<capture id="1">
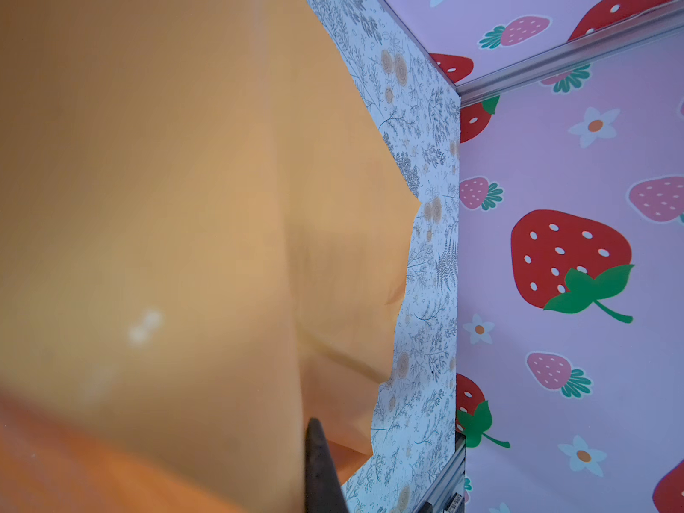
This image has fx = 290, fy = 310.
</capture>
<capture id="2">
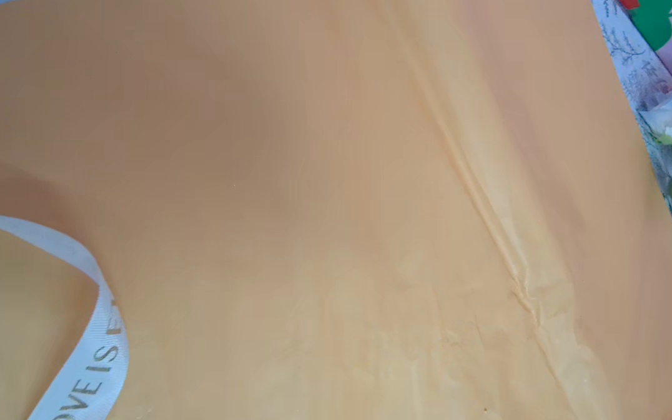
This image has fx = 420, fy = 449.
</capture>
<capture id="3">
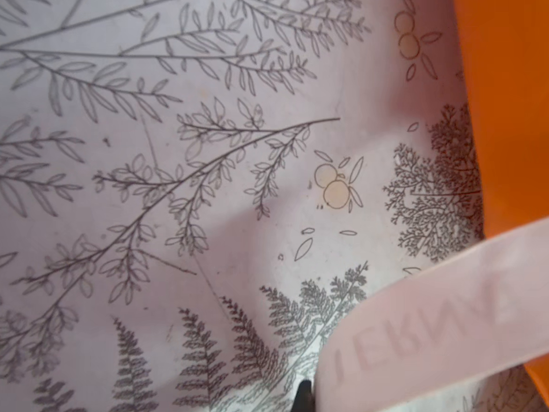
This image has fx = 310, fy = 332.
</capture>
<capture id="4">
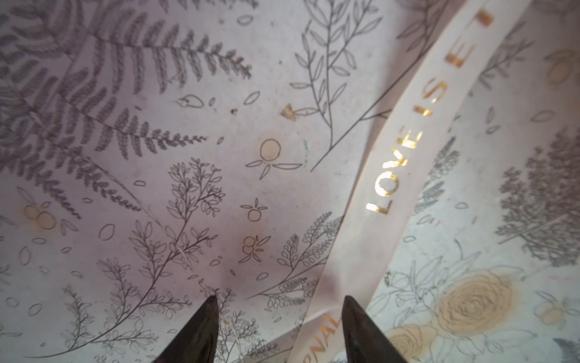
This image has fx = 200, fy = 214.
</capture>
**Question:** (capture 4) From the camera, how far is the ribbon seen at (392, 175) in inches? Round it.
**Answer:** Around 3 inches.

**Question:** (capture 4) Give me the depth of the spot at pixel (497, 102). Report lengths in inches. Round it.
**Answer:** Around 3 inches.

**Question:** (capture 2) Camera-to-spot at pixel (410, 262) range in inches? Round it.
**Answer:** Around 11 inches.

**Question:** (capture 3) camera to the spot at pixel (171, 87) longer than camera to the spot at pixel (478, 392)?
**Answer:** No.

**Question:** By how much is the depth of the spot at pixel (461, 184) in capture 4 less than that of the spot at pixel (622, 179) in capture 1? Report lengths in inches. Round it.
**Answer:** 18 inches.

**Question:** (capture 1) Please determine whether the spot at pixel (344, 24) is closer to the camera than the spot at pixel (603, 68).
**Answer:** Yes.

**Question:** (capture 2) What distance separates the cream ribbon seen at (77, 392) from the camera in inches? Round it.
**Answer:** Around 7 inches.

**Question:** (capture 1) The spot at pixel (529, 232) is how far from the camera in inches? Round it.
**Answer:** Around 24 inches.

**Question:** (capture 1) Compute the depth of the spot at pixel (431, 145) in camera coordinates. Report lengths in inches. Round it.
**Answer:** Around 21 inches.

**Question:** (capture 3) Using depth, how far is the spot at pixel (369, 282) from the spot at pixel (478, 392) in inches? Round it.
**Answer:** Around 3 inches.

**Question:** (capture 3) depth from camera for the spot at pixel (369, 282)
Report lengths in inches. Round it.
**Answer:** Around 5 inches.

